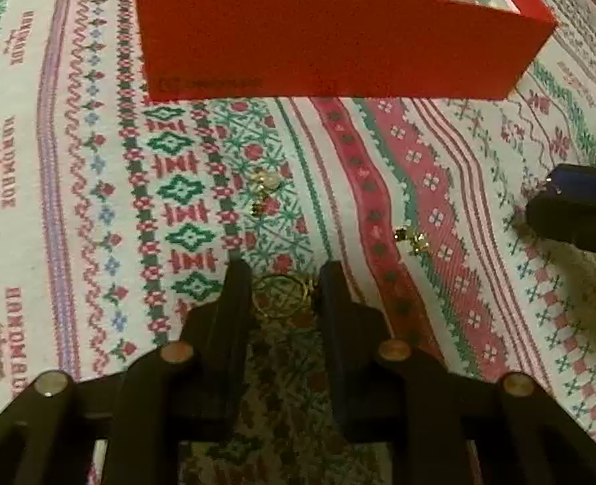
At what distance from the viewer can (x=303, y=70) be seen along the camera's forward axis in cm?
15.3

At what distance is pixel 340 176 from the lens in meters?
0.157

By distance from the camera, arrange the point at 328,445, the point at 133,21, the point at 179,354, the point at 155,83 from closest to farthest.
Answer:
the point at 179,354, the point at 328,445, the point at 155,83, the point at 133,21

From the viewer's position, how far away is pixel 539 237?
0.536ft

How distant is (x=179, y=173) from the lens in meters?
0.144

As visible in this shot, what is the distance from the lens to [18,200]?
0.424ft

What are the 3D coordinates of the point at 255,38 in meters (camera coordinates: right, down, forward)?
(-0.015, -0.072, 0.133)

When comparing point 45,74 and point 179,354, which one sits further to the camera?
point 45,74

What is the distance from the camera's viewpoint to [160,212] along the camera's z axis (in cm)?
13.9

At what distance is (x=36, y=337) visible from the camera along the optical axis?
11.7cm

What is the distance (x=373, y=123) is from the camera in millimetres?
170

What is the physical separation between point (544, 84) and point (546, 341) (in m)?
0.152

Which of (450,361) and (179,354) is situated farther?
(450,361)

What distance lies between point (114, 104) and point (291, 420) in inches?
5.29

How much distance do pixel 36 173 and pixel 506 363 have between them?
19.4 centimetres

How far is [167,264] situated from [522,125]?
181 mm

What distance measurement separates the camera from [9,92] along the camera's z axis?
0.139 metres

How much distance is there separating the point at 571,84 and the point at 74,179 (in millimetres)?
277

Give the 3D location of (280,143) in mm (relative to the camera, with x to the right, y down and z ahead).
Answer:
(-7, -38, 156)

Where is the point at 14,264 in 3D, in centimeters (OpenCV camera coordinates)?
(-10.1, 1.2, 12.3)

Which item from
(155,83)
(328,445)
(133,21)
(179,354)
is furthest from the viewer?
(133,21)

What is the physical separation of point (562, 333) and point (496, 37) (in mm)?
130

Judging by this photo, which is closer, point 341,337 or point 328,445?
point 341,337
